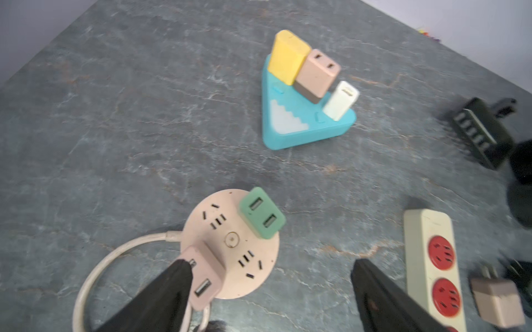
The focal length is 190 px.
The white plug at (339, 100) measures 2.7 centimeters across.
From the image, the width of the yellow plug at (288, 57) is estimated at 4.1 centimeters.
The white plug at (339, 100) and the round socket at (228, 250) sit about 20.2 centimeters from each other.
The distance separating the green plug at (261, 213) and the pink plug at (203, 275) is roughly 6.2 centimeters.
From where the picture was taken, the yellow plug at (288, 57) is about 22.1 centimeters away.
